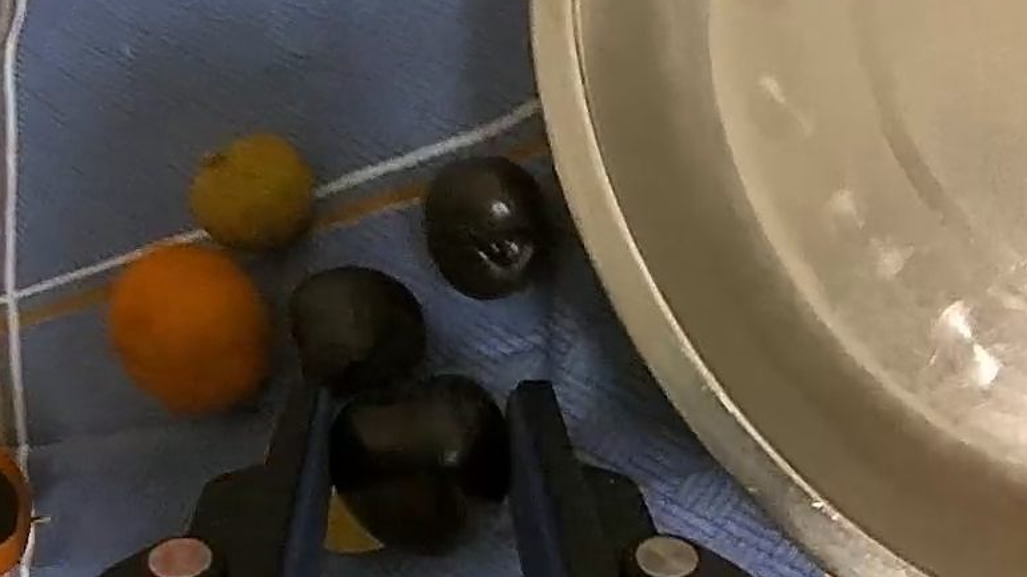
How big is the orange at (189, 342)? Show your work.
Actual size ≈ 3.5 cm
Endpoints: (189, 245), (189, 413)
Size in pixels = 413 - 245 = 168 px
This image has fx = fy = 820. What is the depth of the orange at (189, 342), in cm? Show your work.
Distance = focal length · actual size / size in pixels = 820 · 3.5 / 168 = 17.1 cm
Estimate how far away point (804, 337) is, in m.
0.13
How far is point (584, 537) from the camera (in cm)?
8.4
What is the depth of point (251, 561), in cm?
8.1
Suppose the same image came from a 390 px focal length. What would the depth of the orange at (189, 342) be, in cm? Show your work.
Distance = focal length · actual size / size in pixels = 390 · 3.5 / 168 = 8.1 cm
